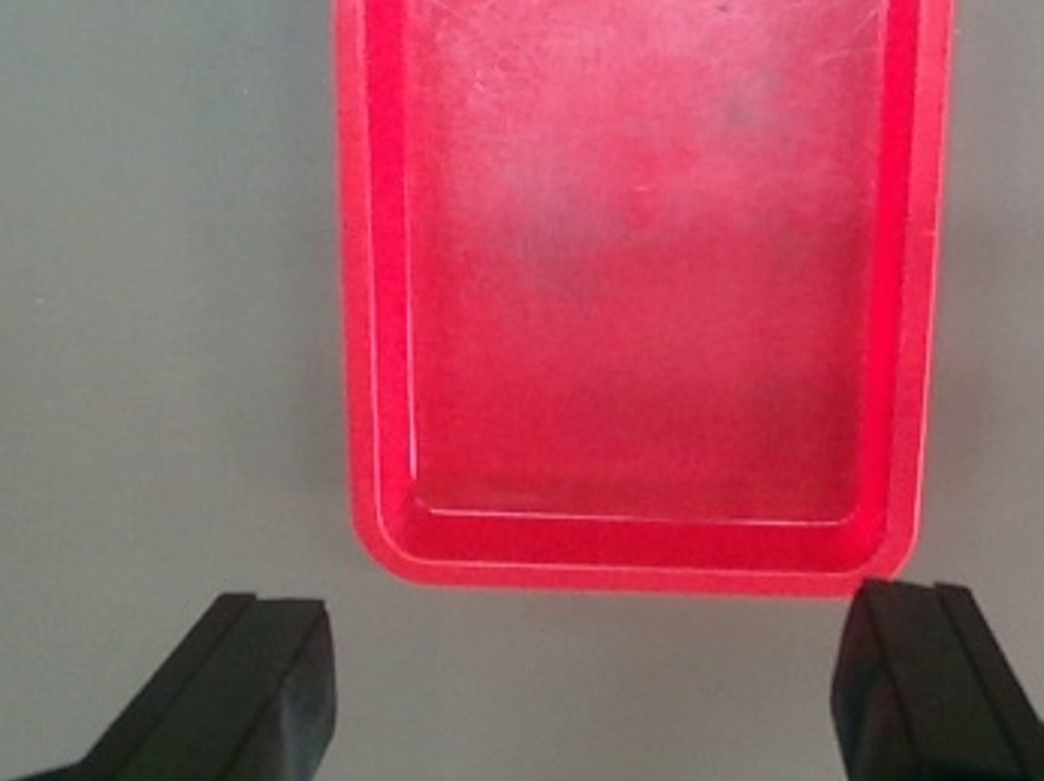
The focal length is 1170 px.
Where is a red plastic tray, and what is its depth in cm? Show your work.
Location: (644, 85)
Edge pixels: (342, 218), (936, 230)
Apparent size = √((936 − 342)² + (230 − 218)²) = 594 px
True size ≈ 26.3 cm
Distance from the camera = focal length × true size ÷ apparent size = 1170 × 26.3 ÷ 594 = 51.8 cm
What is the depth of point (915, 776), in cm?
15.8
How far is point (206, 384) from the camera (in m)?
0.569
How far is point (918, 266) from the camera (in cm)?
51.6
